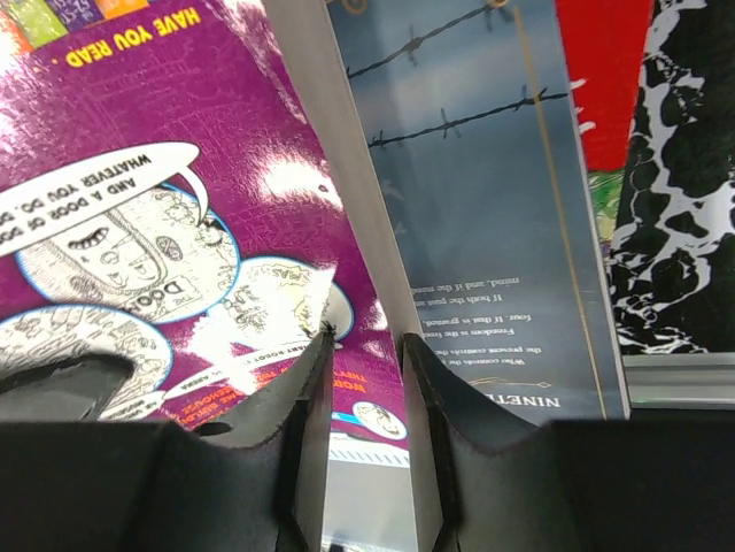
If the purple cover at column 164, row 161 were pushed a little toward the right edge of the frame, would it get farther from the centre?
no

If the purple cover at column 164, row 161 had to be moved to sit on the centre marker, should it go left or right?
right

